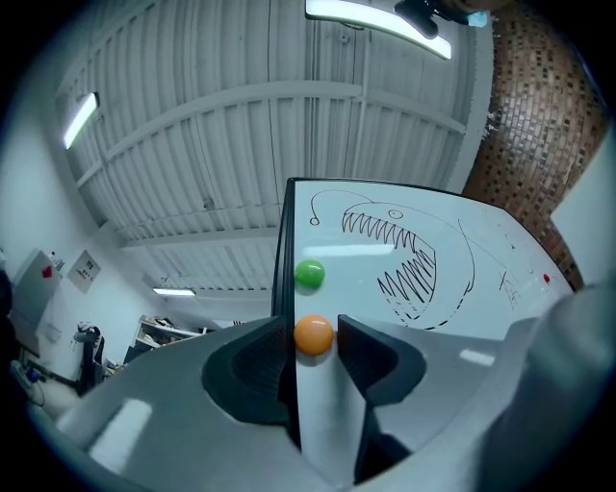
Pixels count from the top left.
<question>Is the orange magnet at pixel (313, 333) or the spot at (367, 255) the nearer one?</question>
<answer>orange magnet at pixel (313, 333)</answer>
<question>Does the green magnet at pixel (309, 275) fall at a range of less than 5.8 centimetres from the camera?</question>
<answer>No.</answer>
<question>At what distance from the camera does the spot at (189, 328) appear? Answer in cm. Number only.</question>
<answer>283.8</answer>
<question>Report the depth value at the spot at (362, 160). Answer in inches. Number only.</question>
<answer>53.9</answer>
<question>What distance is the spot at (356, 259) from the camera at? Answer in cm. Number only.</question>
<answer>16.2</answer>
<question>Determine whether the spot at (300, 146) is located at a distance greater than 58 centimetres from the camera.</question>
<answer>Yes.</answer>
